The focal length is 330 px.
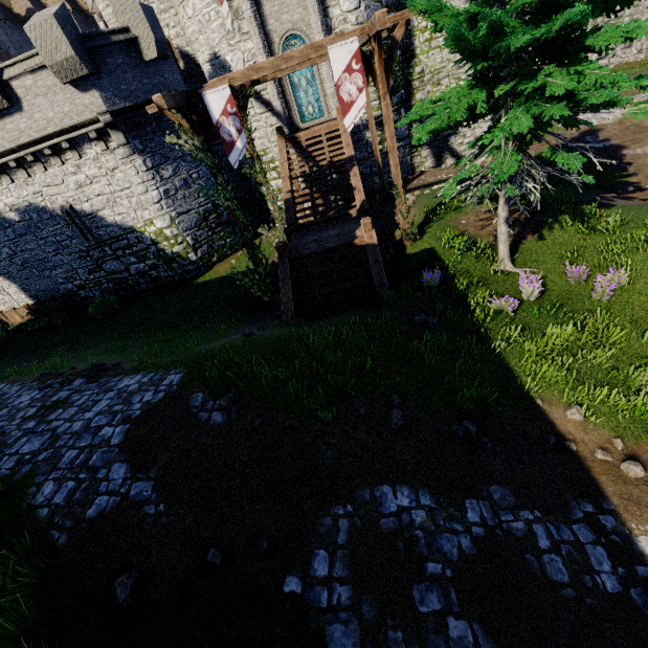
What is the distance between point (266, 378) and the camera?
6.96m

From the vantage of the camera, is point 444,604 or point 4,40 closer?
point 444,604

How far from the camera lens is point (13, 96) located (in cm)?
1422

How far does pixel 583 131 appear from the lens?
1826 centimetres

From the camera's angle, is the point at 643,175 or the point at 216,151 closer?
the point at 643,175

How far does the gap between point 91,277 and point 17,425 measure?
51.6ft

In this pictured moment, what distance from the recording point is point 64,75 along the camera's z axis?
527 inches

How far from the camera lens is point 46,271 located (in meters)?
19.8

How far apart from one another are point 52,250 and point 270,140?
1380cm

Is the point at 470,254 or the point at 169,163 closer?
the point at 470,254

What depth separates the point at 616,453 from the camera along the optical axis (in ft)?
19.4

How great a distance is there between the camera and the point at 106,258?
19.2m

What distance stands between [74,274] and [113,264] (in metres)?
2.65

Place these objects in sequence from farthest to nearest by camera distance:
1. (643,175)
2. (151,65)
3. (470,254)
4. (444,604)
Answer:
(151,65)
(643,175)
(470,254)
(444,604)

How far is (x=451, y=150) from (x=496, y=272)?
14.6m

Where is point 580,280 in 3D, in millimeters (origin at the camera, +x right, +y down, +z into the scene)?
(7102, -1224, 9232)

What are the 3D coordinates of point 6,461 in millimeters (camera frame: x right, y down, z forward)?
(-5717, 2468, 6080)

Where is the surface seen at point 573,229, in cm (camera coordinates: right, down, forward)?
(829, -314, 1109)

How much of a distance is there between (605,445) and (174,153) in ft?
66.1

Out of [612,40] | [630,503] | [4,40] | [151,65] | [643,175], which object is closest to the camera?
[630,503]

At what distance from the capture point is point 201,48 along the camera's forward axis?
58.3 ft

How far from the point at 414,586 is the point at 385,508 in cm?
99

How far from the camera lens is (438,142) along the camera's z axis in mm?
21060
